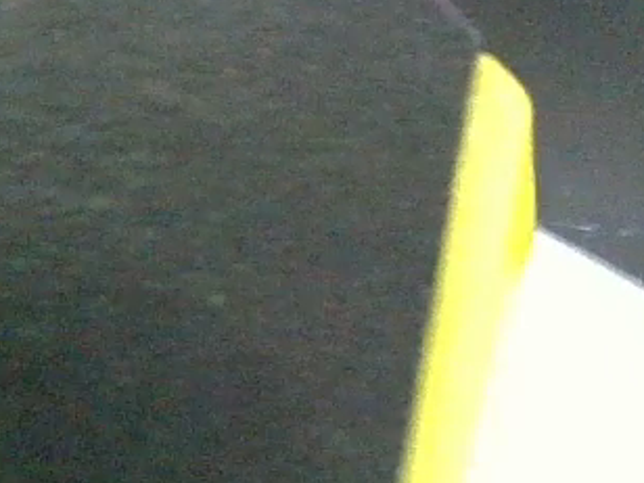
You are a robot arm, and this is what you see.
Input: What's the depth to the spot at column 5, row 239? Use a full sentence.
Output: The spot at column 5, row 239 has a depth from the camera of 0.031 m.
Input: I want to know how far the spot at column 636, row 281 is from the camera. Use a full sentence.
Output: The camera sees the spot at column 636, row 281 at a depth of 0.131 m.
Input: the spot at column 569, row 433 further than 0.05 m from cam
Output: Yes.
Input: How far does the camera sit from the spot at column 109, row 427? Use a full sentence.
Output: From the lens, the spot at column 109, row 427 is about 0.034 m away.
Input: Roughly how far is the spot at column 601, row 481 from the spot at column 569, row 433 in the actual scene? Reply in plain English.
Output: Straight-line distance, the spot at column 601, row 481 to the spot at column 569, row 433: 0.008 m.
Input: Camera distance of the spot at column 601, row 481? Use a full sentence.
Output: The camera sees the spot at column 601, row 481 at a depth of 0.121 m.
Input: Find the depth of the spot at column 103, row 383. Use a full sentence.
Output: Looking through the camera, the spot at column 103, row 383 is about 0.034 m away.
